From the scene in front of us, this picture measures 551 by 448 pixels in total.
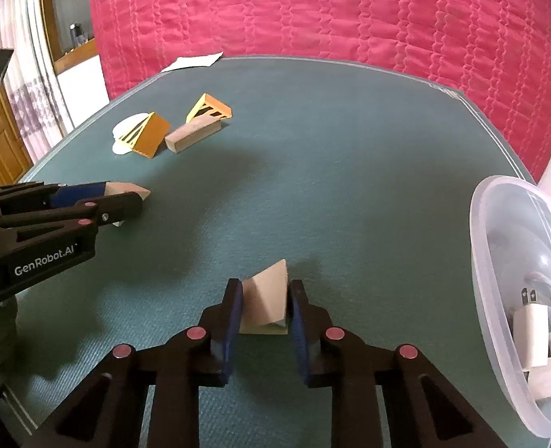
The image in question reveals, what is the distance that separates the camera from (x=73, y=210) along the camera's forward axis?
0.316 ft

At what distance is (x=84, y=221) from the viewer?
0.09 meters

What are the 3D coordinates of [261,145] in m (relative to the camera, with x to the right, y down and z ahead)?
(-0.013, -0.075, 0.227)

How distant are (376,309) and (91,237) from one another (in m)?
0.15

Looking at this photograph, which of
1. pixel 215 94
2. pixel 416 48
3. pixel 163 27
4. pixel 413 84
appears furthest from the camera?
pixel 163 27

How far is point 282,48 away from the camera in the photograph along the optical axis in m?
0.52

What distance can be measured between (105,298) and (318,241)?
144 mm

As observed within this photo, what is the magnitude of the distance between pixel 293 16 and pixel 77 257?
66.5cm

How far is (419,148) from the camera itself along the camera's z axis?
22.9cm

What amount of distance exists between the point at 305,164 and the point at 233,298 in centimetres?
14.3

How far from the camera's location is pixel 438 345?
103 mm

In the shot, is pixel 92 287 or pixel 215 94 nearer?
pixel 92 287

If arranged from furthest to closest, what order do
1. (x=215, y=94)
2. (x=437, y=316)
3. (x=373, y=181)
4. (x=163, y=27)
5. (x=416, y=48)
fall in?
(x=163, y=27) > (x=416, y=48) > (x=215, y=94) > (x=373, y=181) > (x=437, y=316)

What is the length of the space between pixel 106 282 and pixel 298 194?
15.1 centimetres

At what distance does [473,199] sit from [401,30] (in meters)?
0.52

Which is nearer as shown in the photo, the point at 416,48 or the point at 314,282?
the point at 314,282

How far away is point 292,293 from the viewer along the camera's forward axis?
0.349ft

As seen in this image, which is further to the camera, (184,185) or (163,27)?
(163,27)

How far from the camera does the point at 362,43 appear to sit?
0.46 m

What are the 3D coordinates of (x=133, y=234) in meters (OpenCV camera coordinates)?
(-0.104, 0.008, 0.159)

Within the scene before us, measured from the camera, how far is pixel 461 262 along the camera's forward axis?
0.14 m

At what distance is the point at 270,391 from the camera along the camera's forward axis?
0.10 m

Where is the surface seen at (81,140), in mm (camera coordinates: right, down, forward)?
(-308, -134, 284)
